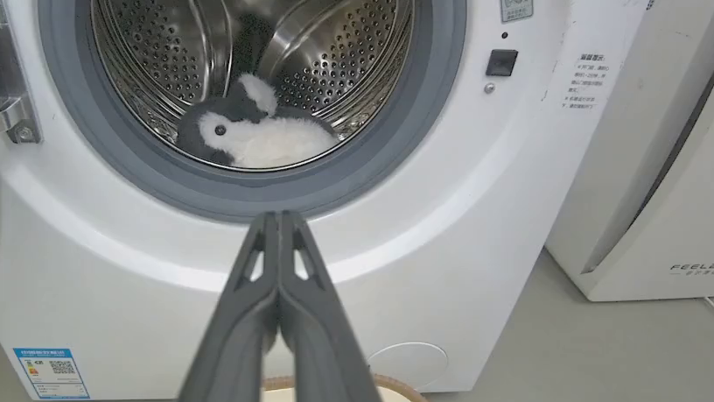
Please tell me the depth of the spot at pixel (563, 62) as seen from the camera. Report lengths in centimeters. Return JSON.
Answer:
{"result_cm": 37}
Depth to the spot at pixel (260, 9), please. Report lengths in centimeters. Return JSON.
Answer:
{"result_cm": 66}
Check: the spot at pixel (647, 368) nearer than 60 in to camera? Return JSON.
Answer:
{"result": true}
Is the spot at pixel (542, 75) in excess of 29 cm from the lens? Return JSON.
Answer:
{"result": true}
